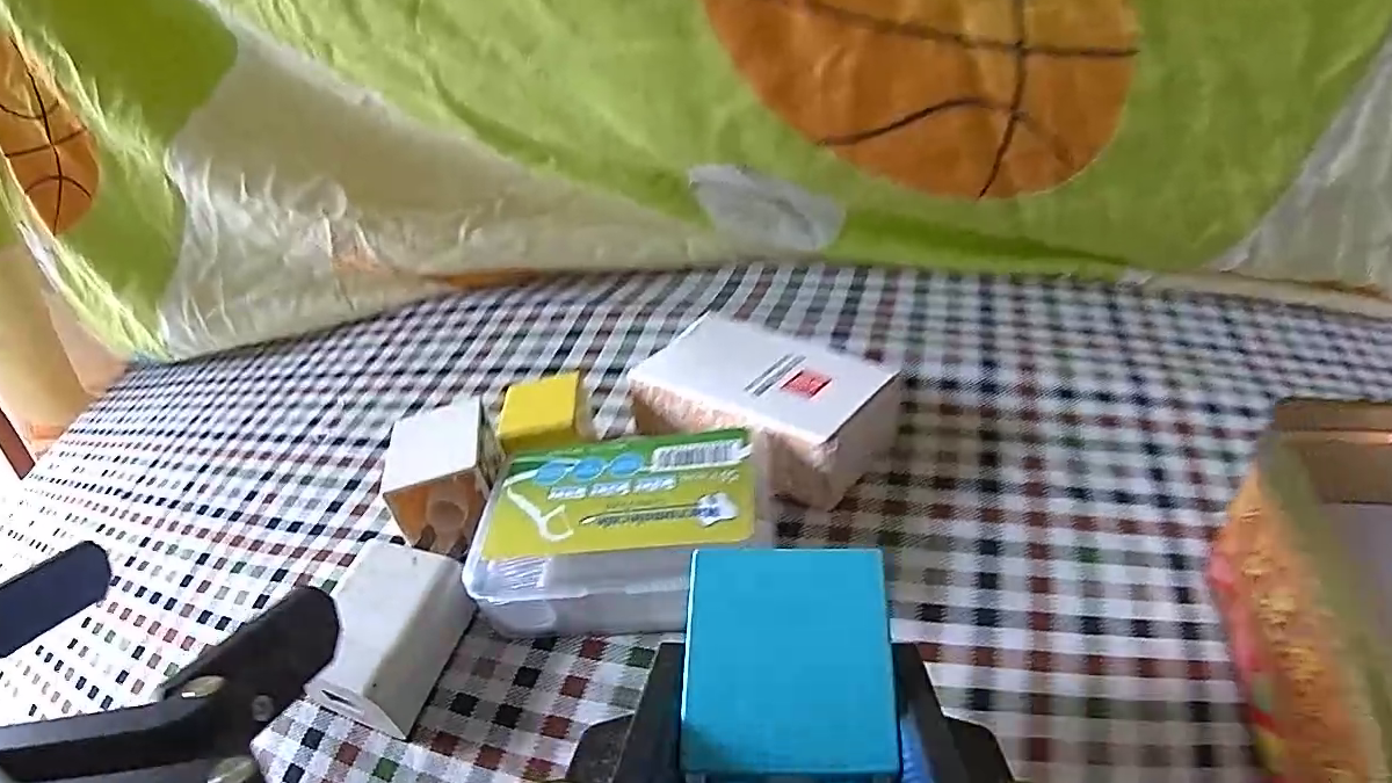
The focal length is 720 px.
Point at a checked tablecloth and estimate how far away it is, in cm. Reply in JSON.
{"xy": [1052, 493], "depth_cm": 20.3}
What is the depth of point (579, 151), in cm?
26.8
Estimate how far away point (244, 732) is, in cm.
9.0
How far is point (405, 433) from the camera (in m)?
0.20
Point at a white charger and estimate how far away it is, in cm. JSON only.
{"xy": [390, 631], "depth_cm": 15.6}
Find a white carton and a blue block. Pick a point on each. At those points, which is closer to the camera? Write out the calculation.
White carton: pixel (767, 411), depth ≈ 20.1 cm
Blue block: pixel (785, 662), depth ≈ 10.3 cm
Compare the depths: 10.3 < 20.1
Answer: blue block
